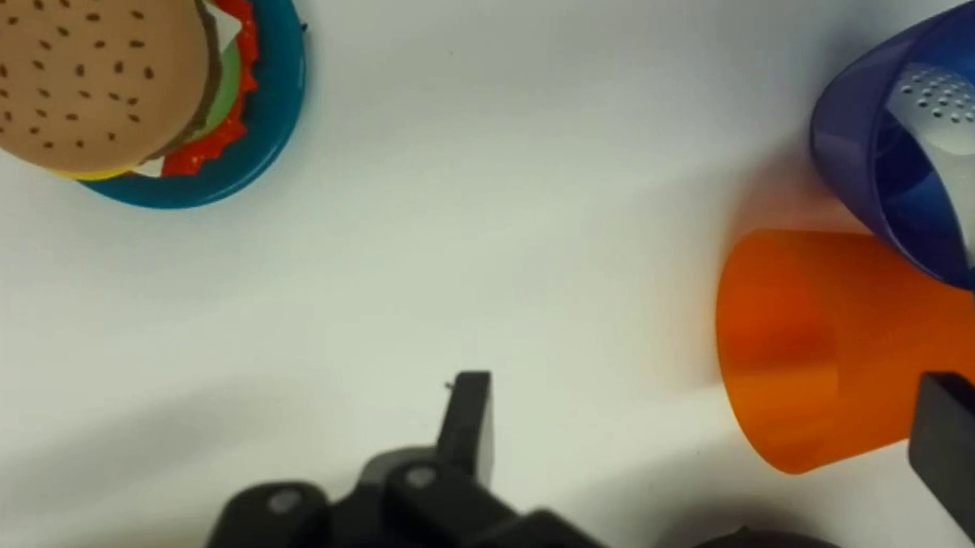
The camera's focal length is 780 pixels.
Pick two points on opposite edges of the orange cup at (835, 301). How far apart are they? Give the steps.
True size ≈ 9.7 cm
Opposite edges: (796, 183), (883, 447)
Size in pixels = √((883 − 796)² + (447 − 183)²) = 278 px
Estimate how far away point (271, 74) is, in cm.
25.0
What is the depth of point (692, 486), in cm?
30.9
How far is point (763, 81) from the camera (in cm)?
26.8
